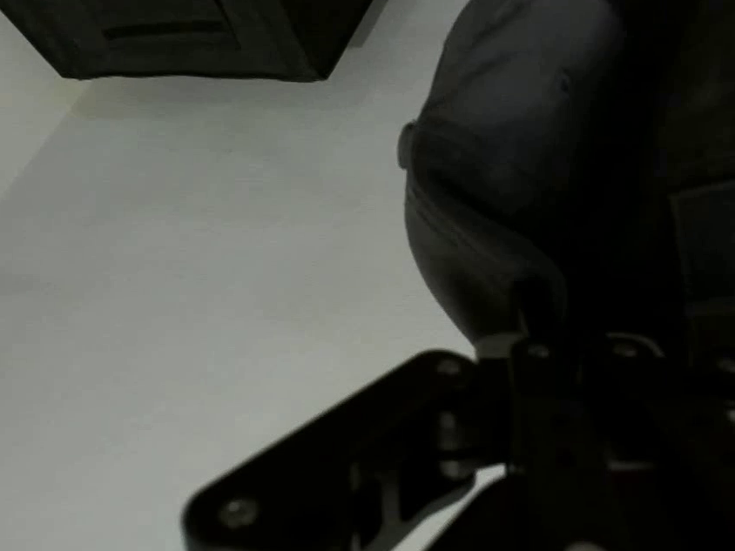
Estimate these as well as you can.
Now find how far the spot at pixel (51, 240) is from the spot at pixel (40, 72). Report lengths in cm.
It's about 34.1 centimeters.

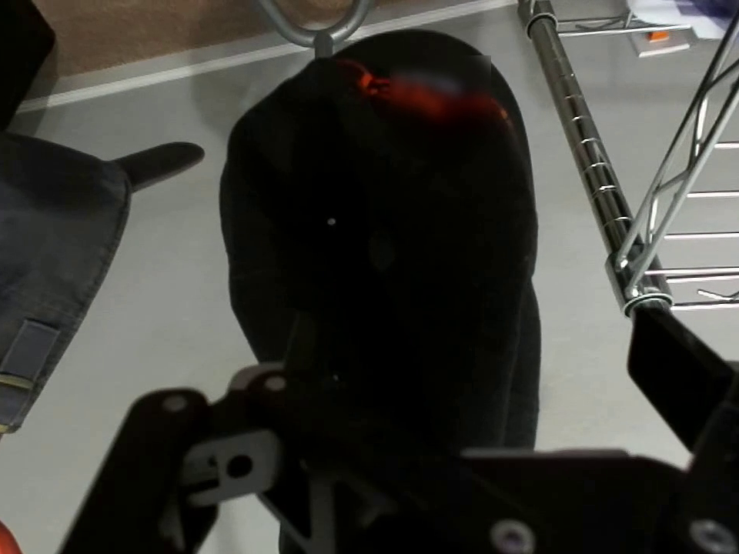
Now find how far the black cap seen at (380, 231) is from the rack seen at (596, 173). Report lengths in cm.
It's about 25.4 centimeters.

